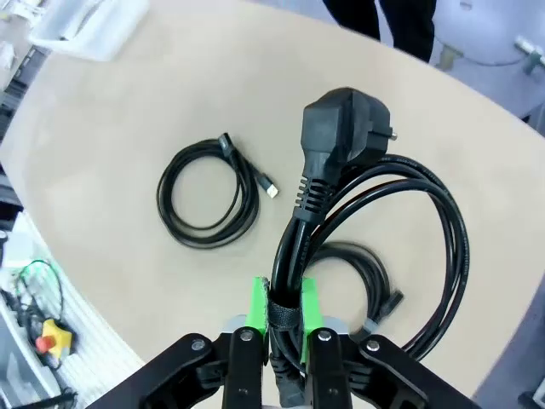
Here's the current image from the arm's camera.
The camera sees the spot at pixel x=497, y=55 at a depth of 1151 millimeters.
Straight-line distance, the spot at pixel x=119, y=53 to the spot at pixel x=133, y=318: 520 millimeters.
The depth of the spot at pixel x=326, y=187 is 129 millimeters.
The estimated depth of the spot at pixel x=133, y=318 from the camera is 424 millimeters.
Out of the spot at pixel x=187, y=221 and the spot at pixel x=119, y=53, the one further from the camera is the spot at pixel x=119, y=53.
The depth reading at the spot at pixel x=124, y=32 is 511 millimeters.
